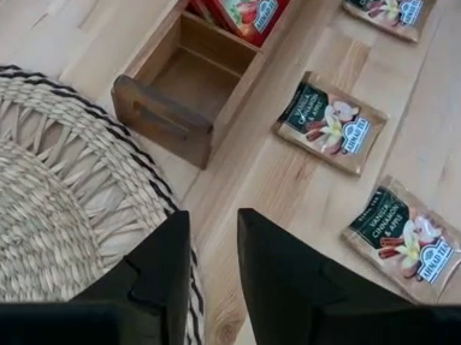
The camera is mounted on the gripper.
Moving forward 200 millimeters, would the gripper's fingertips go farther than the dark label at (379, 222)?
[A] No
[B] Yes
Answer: B
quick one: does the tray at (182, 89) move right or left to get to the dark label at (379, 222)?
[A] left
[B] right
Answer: B
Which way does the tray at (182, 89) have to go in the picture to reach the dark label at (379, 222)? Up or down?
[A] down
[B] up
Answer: A
